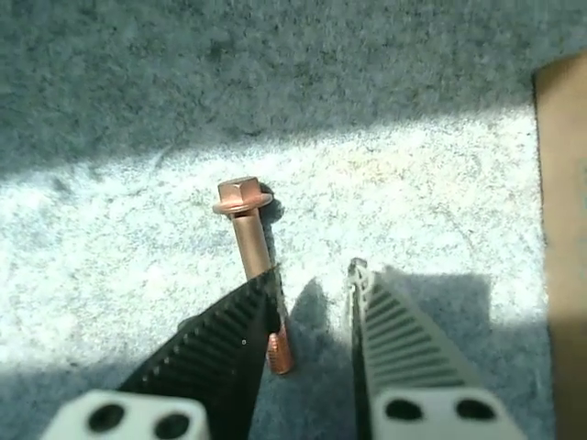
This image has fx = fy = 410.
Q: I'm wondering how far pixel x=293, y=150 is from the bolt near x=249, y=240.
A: About 3.6cm
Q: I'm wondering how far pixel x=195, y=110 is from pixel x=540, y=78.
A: About 12.1cm
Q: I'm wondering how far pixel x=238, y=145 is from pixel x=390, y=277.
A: About 7.5cm
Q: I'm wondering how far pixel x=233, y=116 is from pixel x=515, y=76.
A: About 10.2cm
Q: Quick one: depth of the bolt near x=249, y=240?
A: About 14.2cm
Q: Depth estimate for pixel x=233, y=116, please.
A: About 14.8cm
